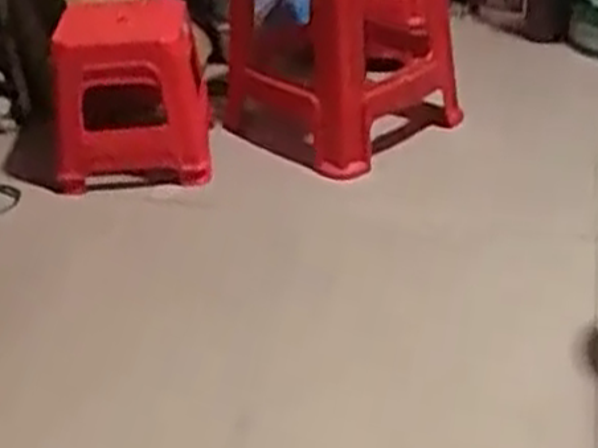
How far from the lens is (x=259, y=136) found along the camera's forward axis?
6.626 feet

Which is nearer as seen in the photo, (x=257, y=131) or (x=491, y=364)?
(x=491, y=364)

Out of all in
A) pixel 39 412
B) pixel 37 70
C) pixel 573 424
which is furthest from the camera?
pixel 37 70

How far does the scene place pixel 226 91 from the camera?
2.026 metres

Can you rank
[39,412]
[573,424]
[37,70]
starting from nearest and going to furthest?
[573,424]
[39,412]
[37,70]

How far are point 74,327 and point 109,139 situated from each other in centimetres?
33.8

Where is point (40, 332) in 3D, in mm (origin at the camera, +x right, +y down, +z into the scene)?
(-445, 186, 1750)

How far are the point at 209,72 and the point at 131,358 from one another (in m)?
0.678

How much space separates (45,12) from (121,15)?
18.1 centimetres

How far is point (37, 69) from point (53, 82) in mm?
60

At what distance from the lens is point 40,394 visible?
1.716m

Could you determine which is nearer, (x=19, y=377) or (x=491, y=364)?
(x=491, y=364)

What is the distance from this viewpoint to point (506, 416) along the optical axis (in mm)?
1525

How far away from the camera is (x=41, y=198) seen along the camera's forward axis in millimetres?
1827

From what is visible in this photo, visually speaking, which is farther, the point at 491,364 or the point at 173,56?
the point at 173,56

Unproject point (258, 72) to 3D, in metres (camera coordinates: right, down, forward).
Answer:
(-0.076, -0.289, 1.890)

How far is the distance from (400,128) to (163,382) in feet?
2.305

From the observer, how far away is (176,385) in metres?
1.695

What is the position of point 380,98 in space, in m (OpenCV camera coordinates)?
(0.159, -0.246, 1.938)

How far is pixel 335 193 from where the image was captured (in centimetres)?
178.9

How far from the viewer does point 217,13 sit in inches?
80.19

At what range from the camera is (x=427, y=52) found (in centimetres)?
196.8

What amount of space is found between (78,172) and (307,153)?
44.3 cm
